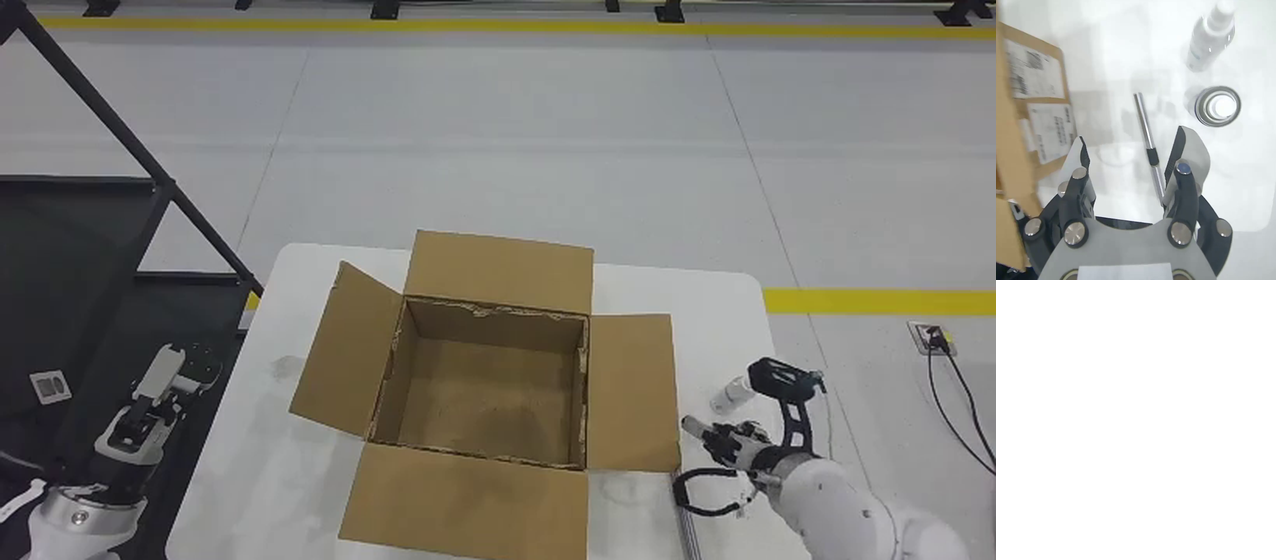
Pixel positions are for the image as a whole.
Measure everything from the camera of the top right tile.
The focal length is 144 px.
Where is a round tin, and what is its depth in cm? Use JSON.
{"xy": [1217, 107], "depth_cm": 13.6}
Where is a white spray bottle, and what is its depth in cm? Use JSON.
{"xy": [1211, 41], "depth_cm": 12.1}
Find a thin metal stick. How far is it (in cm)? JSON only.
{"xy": [1145, 133], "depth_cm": 26.2}
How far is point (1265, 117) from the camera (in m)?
0.21
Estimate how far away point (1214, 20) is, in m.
0.10
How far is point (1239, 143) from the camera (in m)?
0.23
